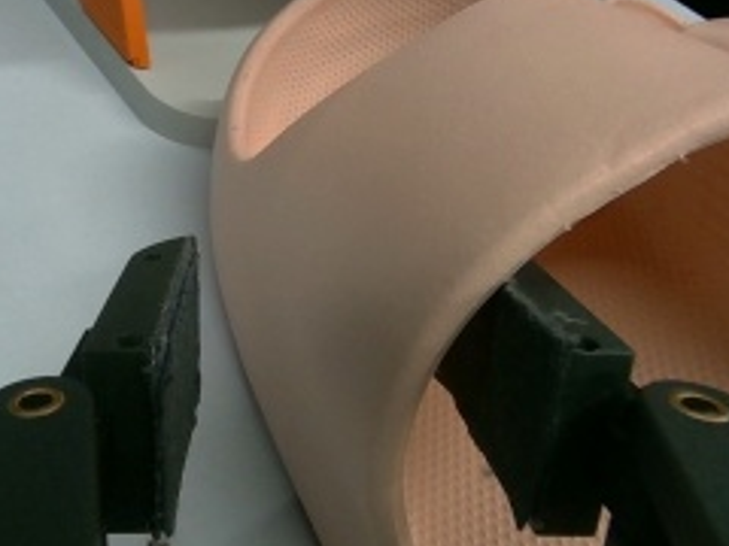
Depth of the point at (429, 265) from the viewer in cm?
I'd estimate 8.5 cm.
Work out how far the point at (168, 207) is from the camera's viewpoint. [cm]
The point at (168, 207) sits about 18.4 cm away.
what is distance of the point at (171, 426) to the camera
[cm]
Roughly 7.6 cm from the viewpoint.
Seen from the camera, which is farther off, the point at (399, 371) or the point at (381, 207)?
That would be the point at (381, 207).
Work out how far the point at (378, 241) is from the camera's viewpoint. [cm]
I'd estimate 9.6 cm.
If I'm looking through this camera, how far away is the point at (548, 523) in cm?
Somewhere near 8.0 cm.
